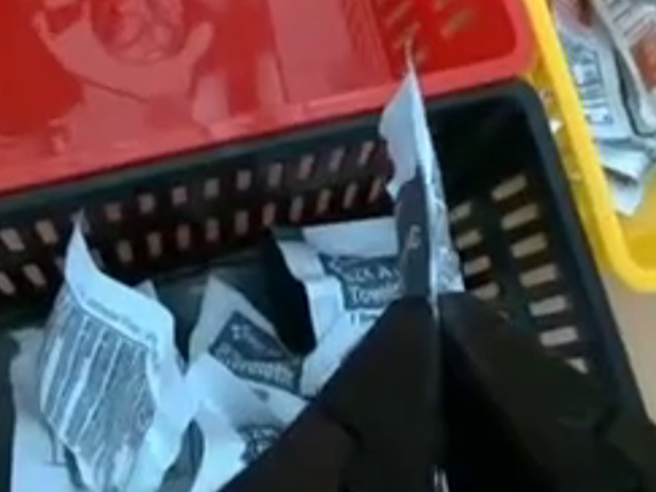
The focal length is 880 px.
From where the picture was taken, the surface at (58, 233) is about 7.0 in away.
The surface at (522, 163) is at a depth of 7.4 in.
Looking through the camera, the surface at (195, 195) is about 7.2 in away.
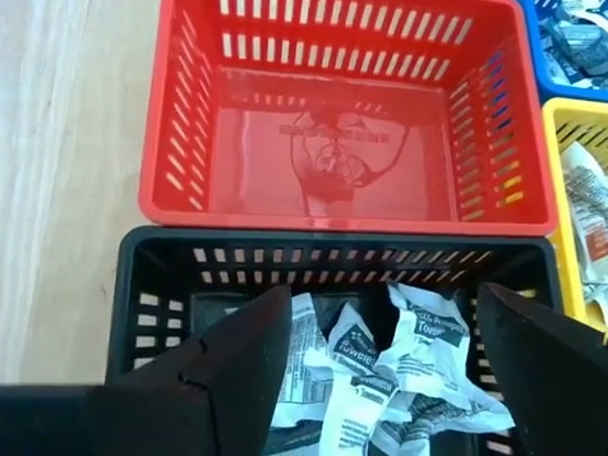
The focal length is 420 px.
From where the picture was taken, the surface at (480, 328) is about 3.9 in away.
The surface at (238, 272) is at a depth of 6.5 in.
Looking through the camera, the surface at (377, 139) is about 8.4 in away.
